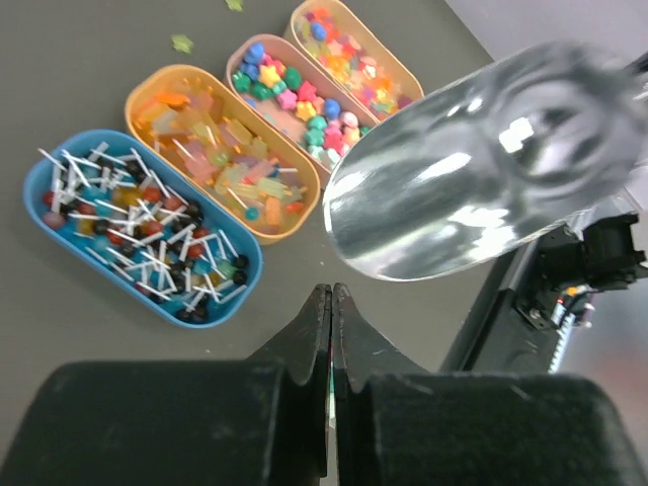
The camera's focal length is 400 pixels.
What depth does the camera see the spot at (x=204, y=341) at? 0.363 m
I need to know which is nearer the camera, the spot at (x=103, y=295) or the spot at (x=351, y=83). the spot at (x=103, y=295)
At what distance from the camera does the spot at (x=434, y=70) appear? 0.600 m
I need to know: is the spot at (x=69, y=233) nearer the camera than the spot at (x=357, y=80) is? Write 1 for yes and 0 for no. 1
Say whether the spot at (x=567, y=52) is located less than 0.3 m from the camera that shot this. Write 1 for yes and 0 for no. 1
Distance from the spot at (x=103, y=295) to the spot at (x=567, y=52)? 0.357 m
